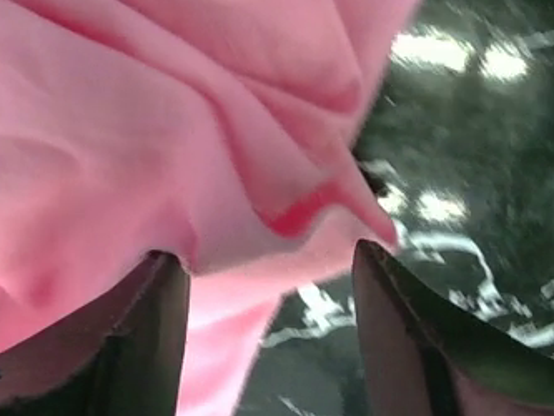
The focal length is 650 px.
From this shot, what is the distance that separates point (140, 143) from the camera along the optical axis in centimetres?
13.8

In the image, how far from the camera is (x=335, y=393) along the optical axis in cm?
23.1

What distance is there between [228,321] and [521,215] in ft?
0.275

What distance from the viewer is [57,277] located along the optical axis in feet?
0.538

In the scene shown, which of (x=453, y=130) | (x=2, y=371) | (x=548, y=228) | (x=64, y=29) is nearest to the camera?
(x=2, y=371)

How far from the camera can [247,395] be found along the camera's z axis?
230 millimetres

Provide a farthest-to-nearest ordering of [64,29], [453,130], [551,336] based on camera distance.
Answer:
1. [551,336]
2. [453,130]
3. [64,29]

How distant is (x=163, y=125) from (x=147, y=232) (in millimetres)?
28

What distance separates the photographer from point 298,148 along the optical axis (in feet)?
0.463

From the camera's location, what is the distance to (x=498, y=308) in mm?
199

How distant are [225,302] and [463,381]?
0.098m

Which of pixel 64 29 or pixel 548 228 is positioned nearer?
pixel 64 29

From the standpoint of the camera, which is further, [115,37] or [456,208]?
[456,208]

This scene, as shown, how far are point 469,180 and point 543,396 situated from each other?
0.104 metres

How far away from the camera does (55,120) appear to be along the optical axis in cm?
13.4

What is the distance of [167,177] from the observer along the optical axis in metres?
0.143

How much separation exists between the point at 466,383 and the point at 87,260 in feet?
0.360

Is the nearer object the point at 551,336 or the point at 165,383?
the point at 165,383

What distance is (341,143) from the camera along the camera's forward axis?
0.145 m

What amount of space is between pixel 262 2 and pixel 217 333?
9.7 cm

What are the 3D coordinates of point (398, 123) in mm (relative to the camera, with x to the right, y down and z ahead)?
(28, -20, 152)

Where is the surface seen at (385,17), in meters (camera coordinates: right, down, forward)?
(0.022, -0.039, 0.132)

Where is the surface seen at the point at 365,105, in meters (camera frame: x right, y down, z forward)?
(0.019, -0.023, 0.143)
